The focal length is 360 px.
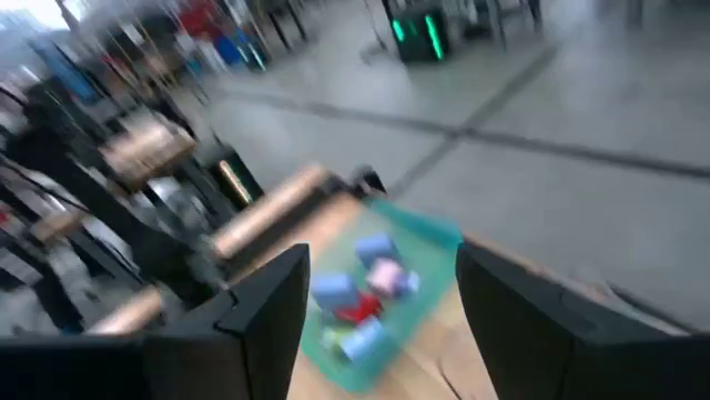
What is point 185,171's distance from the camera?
2029 mm

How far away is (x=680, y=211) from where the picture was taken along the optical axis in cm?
136.2

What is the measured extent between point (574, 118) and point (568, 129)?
10.6cm

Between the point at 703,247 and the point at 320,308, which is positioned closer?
the point at 320,308

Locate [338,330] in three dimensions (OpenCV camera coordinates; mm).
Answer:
(-20, 185, 499)

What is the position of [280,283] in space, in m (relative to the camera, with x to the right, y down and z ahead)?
(-0.015, 0.018, 0.076)

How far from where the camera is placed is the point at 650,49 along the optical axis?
7.302 feet

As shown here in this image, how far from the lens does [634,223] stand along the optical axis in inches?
54.93

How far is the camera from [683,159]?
1.533m

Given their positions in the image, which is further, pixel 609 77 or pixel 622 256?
pixel 609 77

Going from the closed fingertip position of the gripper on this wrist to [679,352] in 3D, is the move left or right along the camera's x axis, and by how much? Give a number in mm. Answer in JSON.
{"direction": "right", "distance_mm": 28}

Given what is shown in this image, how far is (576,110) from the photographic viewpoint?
2.070m

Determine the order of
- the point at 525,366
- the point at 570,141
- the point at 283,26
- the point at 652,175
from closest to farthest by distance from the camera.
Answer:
1. the point at 525,366
2. the point at 652,175
3. the point at 570,141
4. the point at 283,26

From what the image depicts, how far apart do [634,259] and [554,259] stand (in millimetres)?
255

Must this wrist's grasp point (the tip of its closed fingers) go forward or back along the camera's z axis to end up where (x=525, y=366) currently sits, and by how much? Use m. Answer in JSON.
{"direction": "back", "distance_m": 0.037}

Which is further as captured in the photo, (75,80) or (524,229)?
(75,80)

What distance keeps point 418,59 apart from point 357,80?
0.705 metres

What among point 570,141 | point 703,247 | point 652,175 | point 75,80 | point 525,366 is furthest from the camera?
point 75,80

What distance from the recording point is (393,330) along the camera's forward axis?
0.444m

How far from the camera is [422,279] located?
0.466m

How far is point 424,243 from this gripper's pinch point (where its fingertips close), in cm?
47.8

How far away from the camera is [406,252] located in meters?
0.574

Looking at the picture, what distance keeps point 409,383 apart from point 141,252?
492 mm

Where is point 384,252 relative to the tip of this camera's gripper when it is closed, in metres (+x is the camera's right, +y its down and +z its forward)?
(0.037, 0.066, 0.443)

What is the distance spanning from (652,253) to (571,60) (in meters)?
1.744

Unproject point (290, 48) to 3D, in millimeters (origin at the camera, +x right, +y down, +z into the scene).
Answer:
(-1064, -2502, 6051)

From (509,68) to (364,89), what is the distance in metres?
1.378
